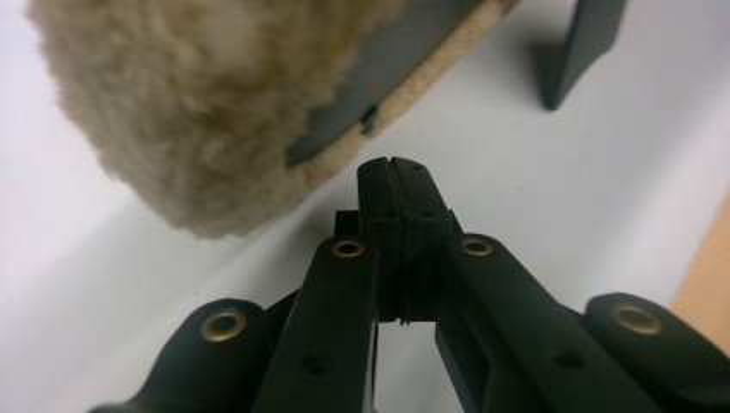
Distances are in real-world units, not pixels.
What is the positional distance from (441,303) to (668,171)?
0.122 meters

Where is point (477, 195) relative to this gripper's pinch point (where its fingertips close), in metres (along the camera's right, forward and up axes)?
(0.035, 0.026, -0.001)

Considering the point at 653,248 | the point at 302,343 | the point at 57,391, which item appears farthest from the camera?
the point at 653,248

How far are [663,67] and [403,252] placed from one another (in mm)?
162

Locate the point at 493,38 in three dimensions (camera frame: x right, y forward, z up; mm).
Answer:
(56, 163, 74)

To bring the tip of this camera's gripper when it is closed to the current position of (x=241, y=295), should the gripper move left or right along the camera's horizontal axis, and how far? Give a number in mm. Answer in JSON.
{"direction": "left", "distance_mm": 43}

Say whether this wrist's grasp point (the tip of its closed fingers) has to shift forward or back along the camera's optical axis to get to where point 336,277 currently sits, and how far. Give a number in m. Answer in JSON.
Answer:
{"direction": "back", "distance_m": 0.039}

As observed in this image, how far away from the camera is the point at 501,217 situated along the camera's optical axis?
13.1 centimetres

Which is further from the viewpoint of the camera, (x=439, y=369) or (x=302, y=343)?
(x=439, y=369)

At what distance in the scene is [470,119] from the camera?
5.73 inches

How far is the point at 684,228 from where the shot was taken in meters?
0.134

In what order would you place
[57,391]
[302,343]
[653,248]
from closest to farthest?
[302,343]
[57,391]
[653,248]

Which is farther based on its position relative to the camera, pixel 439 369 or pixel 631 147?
pixel 631 147

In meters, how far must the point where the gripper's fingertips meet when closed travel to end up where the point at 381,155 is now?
0.033

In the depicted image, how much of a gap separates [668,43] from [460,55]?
0.100 m

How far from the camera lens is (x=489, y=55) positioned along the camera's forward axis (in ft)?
0.520

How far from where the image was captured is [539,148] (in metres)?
0.143

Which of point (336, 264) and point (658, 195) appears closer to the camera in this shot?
point (336, 264)

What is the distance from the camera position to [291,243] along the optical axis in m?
0.122

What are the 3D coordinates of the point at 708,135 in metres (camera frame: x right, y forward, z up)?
(0.139, 0.150, 0.029)

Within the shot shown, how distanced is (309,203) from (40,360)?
8.8 cm

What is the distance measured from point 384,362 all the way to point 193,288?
0.063m

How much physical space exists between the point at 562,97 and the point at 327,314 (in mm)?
138

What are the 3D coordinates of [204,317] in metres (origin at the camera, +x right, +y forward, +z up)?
(-0.027, 0.062, -0.018)

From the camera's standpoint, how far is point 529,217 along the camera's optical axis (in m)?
0.131

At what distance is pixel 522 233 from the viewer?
12.9cm

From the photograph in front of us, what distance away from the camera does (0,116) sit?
0.132 metres
